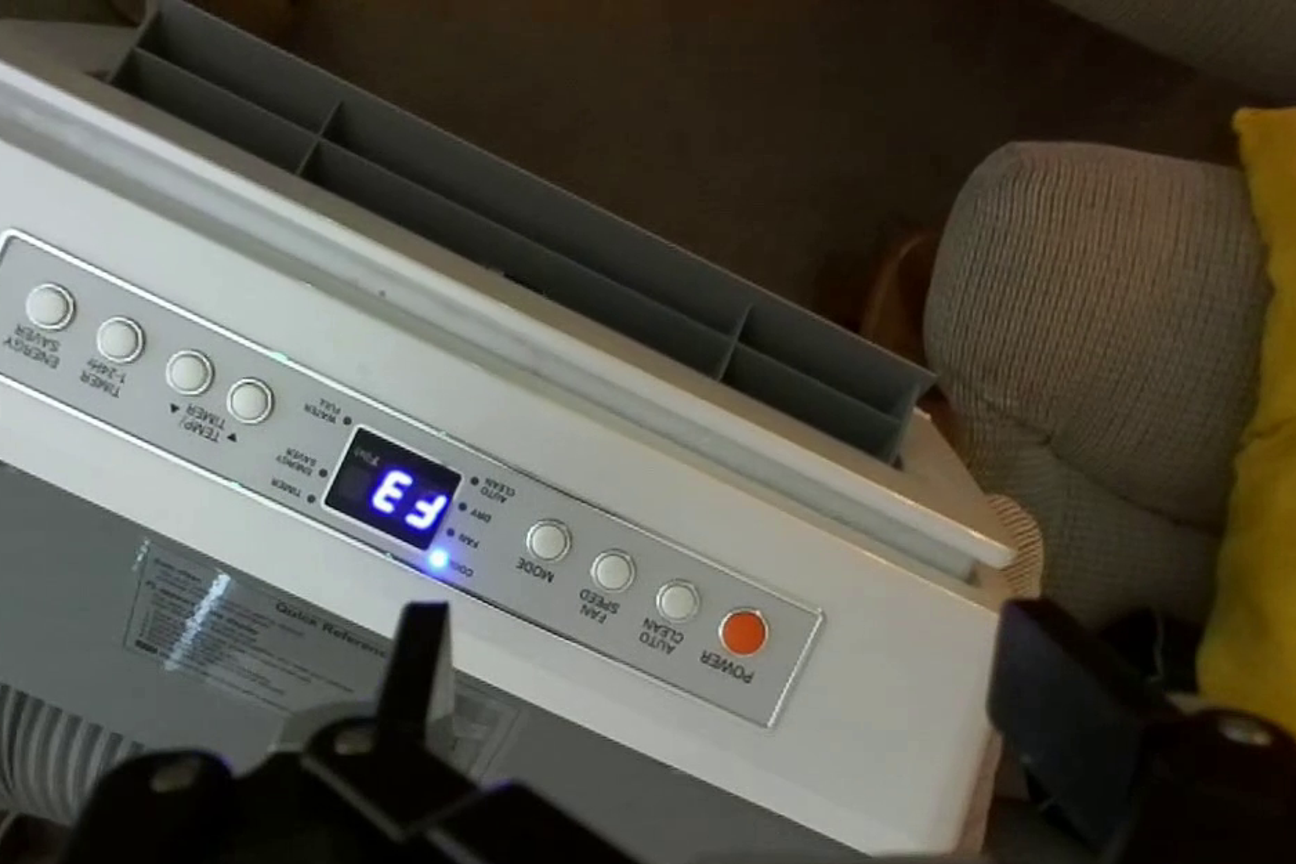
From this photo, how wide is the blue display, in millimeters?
40mm.
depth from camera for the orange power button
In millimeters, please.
361mm.
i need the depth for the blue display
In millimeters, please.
353mm.
